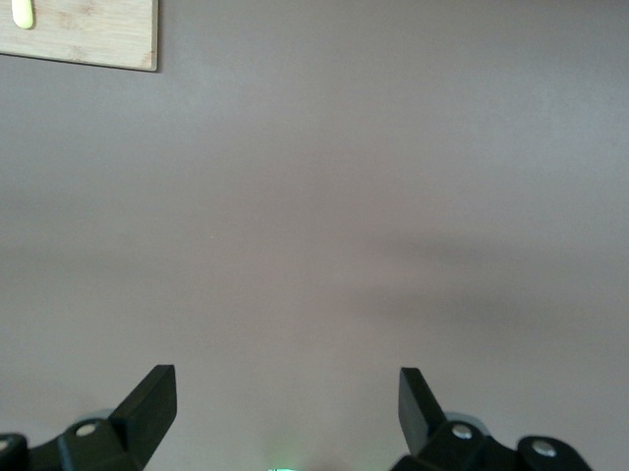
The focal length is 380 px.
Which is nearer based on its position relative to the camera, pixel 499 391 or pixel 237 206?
pixel 237 206

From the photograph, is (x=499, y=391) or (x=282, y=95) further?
(x=499, y=391)

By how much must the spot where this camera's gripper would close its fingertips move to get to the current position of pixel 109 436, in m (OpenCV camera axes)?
(-0.046, -0.005, -0.061)

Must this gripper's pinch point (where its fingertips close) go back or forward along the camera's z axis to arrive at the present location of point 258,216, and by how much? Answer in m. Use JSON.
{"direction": "forward", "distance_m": 0.391}

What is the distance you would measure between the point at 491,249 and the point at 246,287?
0.373m

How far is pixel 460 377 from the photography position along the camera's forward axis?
0.615 metres

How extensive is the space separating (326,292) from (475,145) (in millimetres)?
301

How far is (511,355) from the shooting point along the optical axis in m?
0.604

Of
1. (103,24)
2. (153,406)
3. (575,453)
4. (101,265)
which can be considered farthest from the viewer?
(101,265)

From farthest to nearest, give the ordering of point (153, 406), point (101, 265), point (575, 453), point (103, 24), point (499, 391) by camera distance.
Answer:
point (499, 391)
point (101, 265)
point (103, 24)
point (153, 406)
point (575, 453)

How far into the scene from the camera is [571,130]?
51.9 cm

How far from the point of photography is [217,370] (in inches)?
24.31

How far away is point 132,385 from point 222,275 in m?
0.254

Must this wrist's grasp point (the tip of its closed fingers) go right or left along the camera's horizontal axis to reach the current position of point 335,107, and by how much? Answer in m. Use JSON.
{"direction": "right", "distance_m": 0.036}

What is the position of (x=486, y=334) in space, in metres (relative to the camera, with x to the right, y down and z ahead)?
(0.266, 0.153, 0.595)

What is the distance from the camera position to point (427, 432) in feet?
0.376

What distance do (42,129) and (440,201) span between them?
1.876 feet

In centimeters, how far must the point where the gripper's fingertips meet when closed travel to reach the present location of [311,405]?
51.8

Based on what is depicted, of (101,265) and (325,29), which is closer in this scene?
(325,29)

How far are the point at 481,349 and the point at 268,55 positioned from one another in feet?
1.776

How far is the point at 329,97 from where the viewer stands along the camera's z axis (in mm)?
514

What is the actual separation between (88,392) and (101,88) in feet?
1.598

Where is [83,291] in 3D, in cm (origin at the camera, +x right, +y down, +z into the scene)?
(-36.4, 8.6, 58.7)

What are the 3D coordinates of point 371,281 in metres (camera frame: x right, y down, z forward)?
(0.082, 0.067, 0.577)

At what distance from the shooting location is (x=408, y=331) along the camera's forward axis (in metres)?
0.596

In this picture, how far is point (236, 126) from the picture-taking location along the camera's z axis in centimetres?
52.4

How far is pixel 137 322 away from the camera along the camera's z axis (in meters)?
0.598
